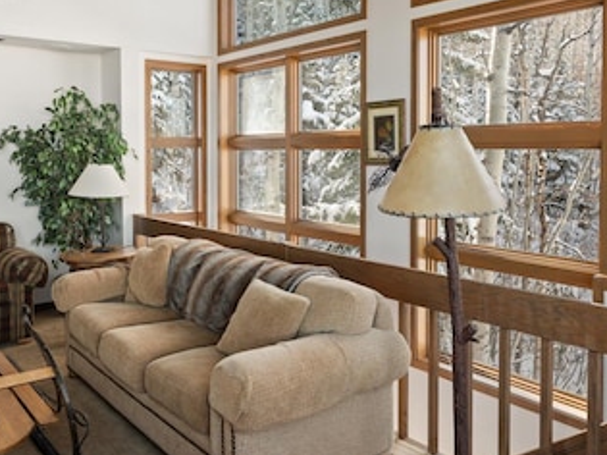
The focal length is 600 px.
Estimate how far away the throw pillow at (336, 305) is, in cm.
250.4
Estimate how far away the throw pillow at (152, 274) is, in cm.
355.1
